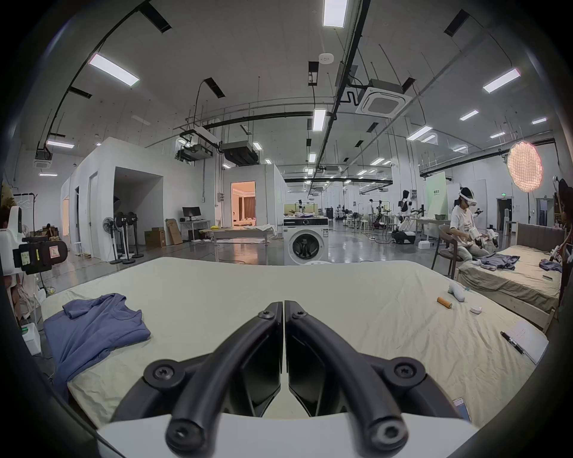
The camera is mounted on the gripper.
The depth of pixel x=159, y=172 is 435.8 centimetres.
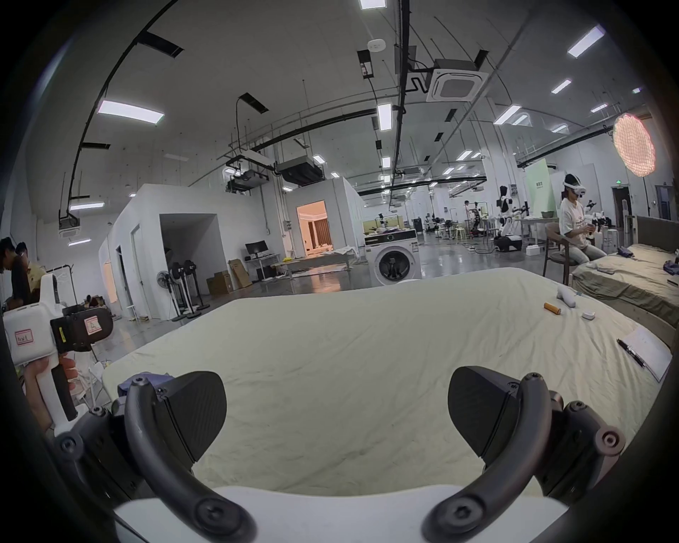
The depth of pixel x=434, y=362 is 41.4 centimetres.
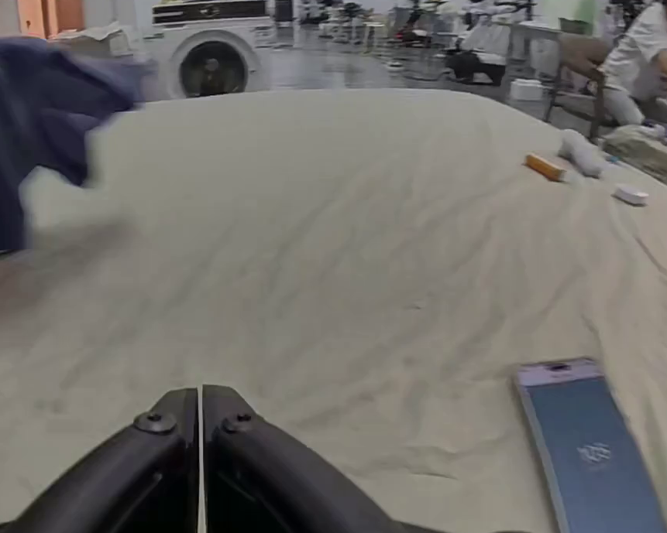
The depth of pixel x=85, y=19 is 527.1 centimetres.
